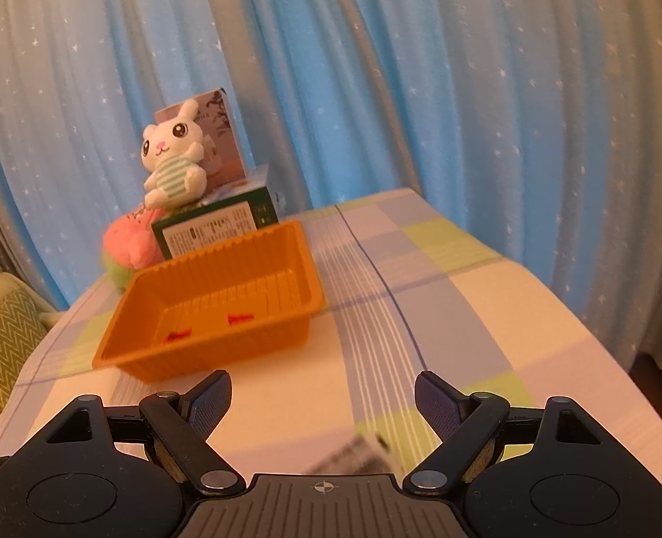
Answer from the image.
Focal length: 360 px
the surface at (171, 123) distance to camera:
53 cm
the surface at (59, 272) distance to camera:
116 cm
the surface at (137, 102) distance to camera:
81 cm
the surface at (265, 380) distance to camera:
35 cm
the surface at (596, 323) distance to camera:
93 cm
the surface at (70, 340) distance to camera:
51 cm
